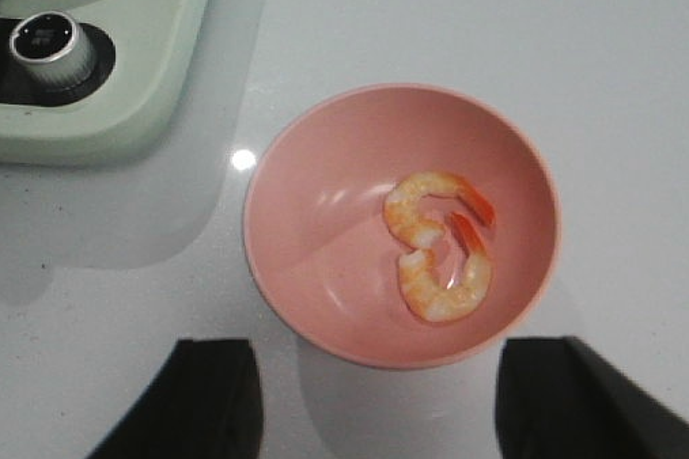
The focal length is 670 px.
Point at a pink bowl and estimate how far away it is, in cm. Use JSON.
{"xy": [322, 251], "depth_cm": 33.0}
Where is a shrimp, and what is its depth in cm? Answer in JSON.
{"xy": [435, 302], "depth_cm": 31.3}
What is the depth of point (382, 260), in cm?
33.2
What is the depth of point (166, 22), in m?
0.337
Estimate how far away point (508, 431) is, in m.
0.104
